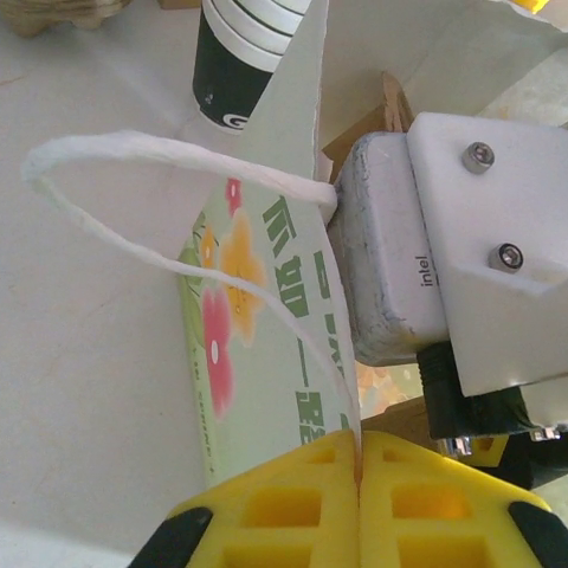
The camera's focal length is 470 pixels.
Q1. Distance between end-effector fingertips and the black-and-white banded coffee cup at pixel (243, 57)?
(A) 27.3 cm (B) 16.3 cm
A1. A

